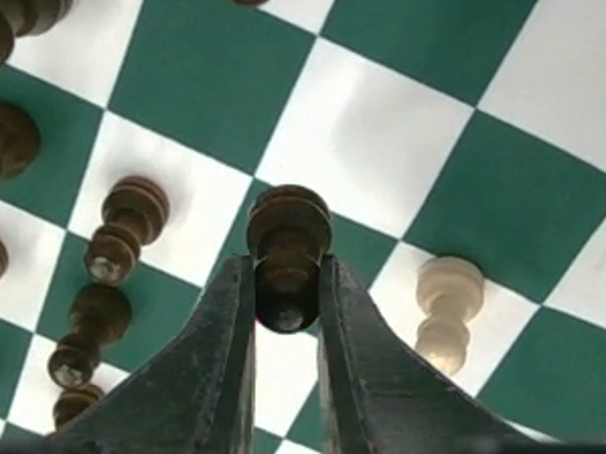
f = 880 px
Width of the dark pawn greater than 3 cm? Write 1 for yes and 0 for no. Answer: 0
What is the distance between the camera and the dark pawn? Answer: 15 cm, roughly.
